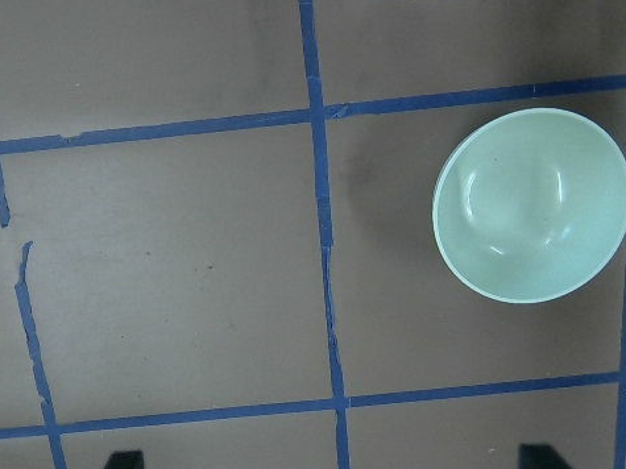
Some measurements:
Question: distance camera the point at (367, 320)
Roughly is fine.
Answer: 502 mm

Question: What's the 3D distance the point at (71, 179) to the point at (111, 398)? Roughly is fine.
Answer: 188 mm

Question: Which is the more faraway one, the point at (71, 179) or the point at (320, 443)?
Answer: The point at (320, 443)

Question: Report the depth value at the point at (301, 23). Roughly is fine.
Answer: 439 mm

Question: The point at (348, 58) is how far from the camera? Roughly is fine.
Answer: 447 mm

